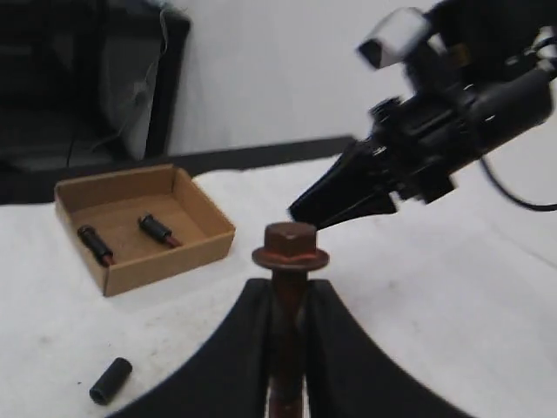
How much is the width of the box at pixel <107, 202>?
16.6 cm
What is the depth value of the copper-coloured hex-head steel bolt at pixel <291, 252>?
10.5 cm
